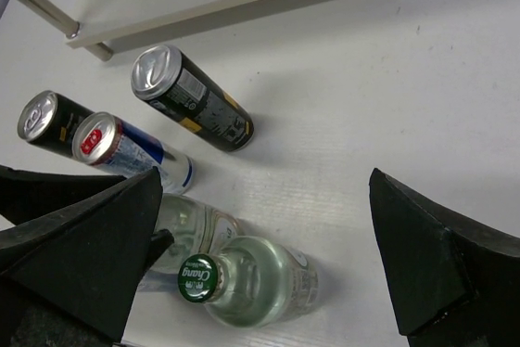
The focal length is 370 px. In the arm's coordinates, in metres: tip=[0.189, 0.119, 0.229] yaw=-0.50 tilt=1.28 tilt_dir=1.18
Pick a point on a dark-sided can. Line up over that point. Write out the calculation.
Dark-sided can: at (51, 118)
Going straight down, the gripper lands at: (362, 239)
Error right in the image ~ -0.259 m
Error up in the image ~ 0.107 m
Image right, in the arm's axes = (cos(yaw), sin(yaw)) = (cos(-0.50), sin(-0.50)) = (0.878, -0.479)
Image up, in the arm's axes = (-sin(yaw), cos(yaw)) = (0.479, 0.878)
Move = error right * image right + error up * image up = -0.259 * (0.878, -0.479) + 0.107 * (0.479, 0.878) = (-0.176, 0.218) m
Target = tip + move = (0.189, 0.119) + (-0.176, 0.218) = (0.013, 0.337) m
Length of the move = sqrt((-0.176)**2 + 0.218**2) = 0.280 m
Lined up before moving (within 0.02 m)? 0.280 >= 0.02, so no
